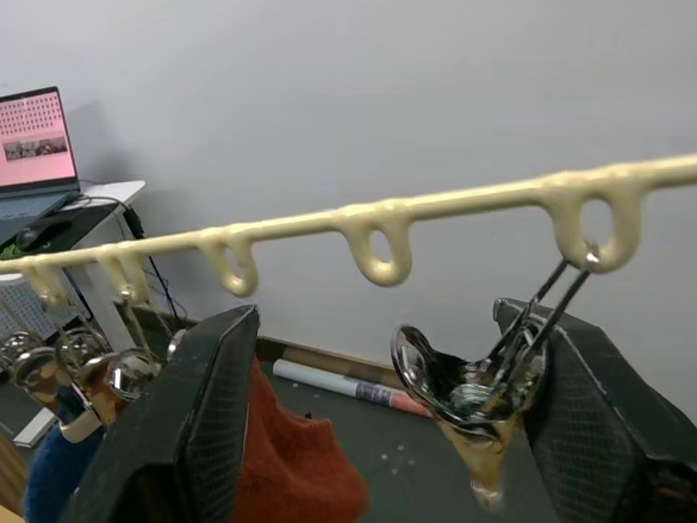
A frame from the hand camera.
Estimate the distance from the camera to the laptop at pixel column 17, row 149.
A. 131.0 inches
B. 71.8 inches
C. 39.4 inches
C
Does the camera see pixel column 126, row 213 from a shorter distance than pixel column 541, row 332?
A. Yes
B. No
B
depth from camera for the empty metal clip at pixel column 481, row 388
A. 3.3 inches
B. 1.9 inches
A
Next, the distance between pixel column 394, row 216 and pixel column 566, row 334.
A. 1.5 inches
B. 0.9 inches
A
From where the camera sits, does pixel column 374, row 371 lie nearer than pixel column 566, row 334?
A. No
B. Yes
A
What's the camera's distance to pixel column 394, row 216?
A. 3.6 inches
B. 2.4 inches
A
